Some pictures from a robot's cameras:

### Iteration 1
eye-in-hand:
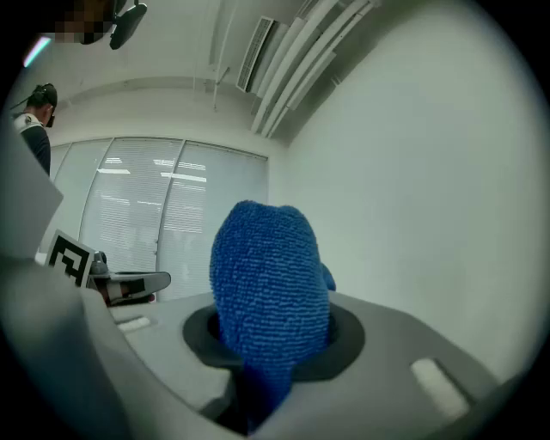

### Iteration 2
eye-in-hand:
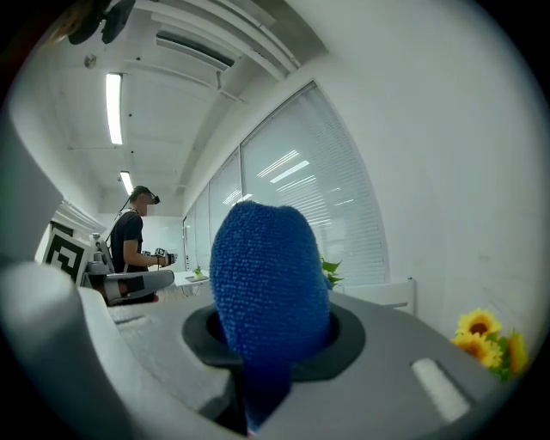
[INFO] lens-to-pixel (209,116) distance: 184.3 cm
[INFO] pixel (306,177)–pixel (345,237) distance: 45.4 cm
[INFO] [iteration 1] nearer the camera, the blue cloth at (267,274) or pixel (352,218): The blue cloth at (267,274)
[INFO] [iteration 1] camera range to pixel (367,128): 68.5 cm
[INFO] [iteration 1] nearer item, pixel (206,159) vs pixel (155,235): Pixel (155,235)
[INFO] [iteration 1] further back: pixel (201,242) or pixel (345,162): Pixel (201,242)
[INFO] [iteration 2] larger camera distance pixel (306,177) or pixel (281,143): Pixel (281,143)
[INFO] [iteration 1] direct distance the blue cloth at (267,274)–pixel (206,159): 168.0 cm
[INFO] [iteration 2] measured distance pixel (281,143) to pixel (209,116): 194.3 cm
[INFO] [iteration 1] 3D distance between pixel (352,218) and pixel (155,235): 163.0 cm
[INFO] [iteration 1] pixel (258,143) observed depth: 168.0 cm
